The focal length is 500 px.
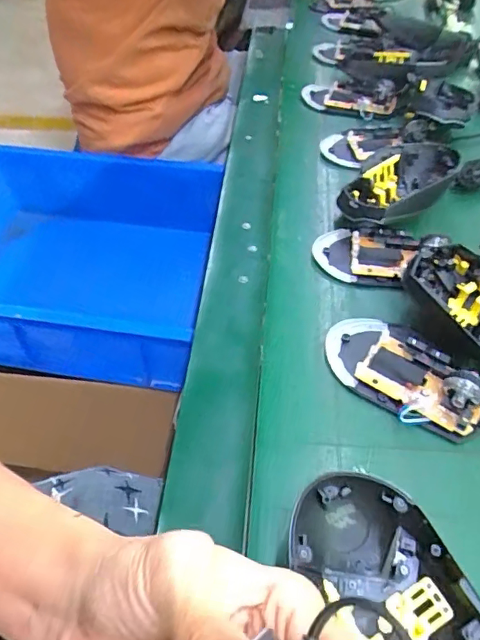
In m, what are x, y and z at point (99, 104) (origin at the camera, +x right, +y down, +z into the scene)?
(-0.240, -0.367, 0.854)

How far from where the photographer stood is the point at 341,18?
74.0cm

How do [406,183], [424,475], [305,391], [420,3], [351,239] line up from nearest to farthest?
[424,475] → [305,391] → [351,239] → [406,183] → [420,3]

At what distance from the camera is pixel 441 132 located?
1.695 feet

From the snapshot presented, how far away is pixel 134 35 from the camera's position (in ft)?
2.537

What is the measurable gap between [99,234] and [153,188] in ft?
0.494

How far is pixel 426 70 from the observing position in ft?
1.802

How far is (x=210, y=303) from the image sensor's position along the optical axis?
395mm

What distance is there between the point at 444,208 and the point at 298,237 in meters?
0.131

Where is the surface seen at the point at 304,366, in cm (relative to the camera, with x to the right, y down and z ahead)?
(4.5, 3.2, 35.3)

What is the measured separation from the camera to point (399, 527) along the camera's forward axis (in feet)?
0.847

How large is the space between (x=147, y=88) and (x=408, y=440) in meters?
0.717

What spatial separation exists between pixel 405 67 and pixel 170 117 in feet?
1.384

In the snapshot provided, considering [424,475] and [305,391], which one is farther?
[305,391]

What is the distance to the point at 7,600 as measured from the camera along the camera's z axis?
0.209 m

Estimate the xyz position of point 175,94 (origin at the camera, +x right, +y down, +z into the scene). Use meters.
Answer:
(-0.106, -0.369, 0.818)

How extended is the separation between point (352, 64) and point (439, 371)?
0.411m

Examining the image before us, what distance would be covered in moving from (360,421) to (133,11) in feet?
2.365

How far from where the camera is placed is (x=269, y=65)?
68.0 centimetres

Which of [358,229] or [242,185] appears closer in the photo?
[358,229]

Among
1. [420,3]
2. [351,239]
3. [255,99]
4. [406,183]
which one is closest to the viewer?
[351,239]

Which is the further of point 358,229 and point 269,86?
point 269,86

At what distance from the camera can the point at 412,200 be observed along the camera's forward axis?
41.1 cm
